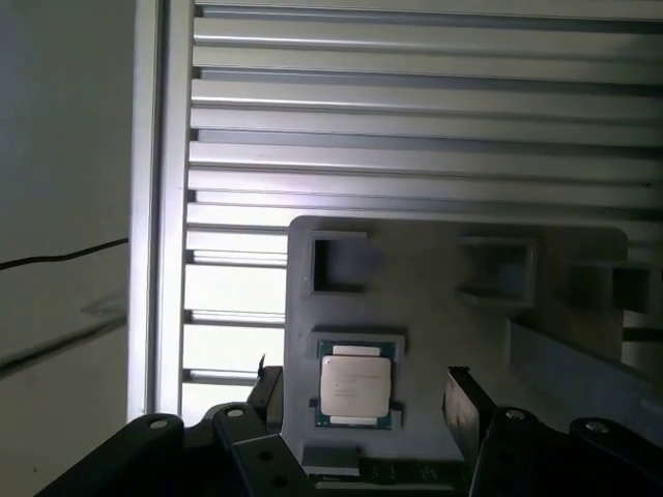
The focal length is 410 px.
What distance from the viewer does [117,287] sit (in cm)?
111.3

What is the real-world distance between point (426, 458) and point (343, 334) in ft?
0.331

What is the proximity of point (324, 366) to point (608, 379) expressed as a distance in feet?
0.477

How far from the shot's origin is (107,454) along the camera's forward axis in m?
0.084

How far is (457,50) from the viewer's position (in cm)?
26.2

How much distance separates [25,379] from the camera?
1.126m

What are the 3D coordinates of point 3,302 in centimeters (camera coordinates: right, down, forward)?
(-91.1, 13.7, 112.1)

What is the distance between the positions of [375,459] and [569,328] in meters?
0.151

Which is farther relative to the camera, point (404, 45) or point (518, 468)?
point (404, 45)

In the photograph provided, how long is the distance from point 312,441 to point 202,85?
24.1 centimetres

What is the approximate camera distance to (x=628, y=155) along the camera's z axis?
10.38 inches

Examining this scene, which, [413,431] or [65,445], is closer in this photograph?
[413,431]

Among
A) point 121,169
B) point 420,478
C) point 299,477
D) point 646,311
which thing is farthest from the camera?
point 121,169

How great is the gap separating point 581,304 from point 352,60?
8.22 inches

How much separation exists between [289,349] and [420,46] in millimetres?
213

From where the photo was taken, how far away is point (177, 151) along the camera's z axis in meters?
0.265

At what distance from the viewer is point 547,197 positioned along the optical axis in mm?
265

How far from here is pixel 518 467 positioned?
0.084 meters

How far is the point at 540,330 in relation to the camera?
234mm

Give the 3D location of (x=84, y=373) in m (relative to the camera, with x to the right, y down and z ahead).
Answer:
(-0.686, 0.331, 1.121)

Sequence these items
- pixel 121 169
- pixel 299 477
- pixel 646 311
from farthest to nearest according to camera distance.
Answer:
pixel 121 169 → pixel 646 311 → pixel 299 477

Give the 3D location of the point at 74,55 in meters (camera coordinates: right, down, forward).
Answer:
(-0.699, -0.536, 1.095)

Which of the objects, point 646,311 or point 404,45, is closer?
point 646,311
